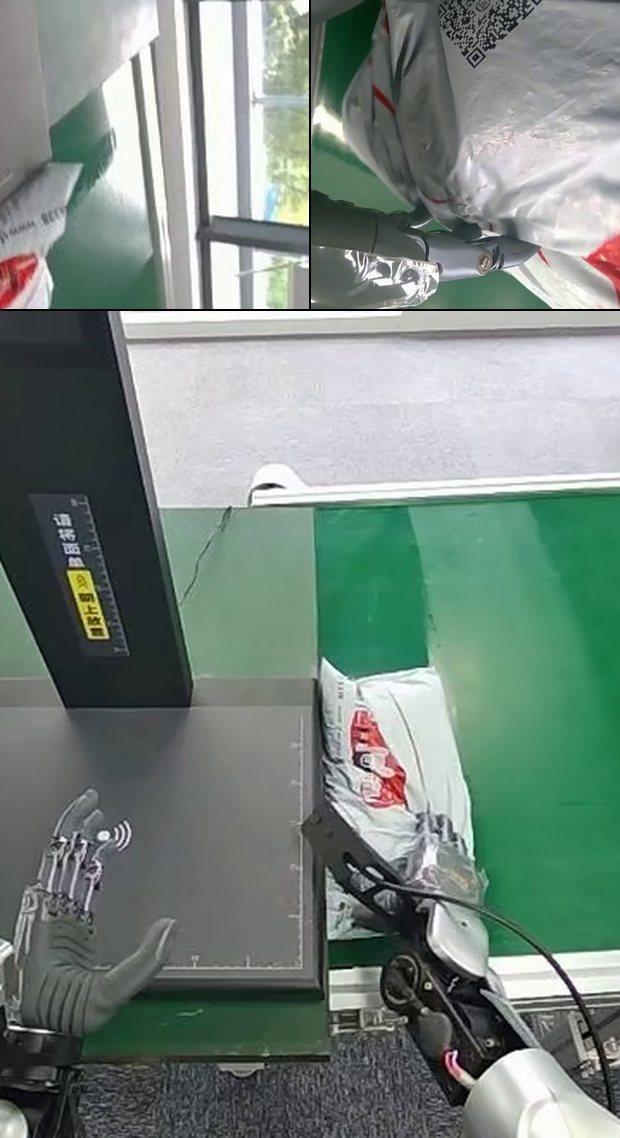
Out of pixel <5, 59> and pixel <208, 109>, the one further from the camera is pixel <208, 109>.
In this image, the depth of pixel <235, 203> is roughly 1.70 m.
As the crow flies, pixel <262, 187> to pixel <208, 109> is 0.22 m.
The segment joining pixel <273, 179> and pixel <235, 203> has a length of 0.10 m.
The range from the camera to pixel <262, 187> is 1.68 m.
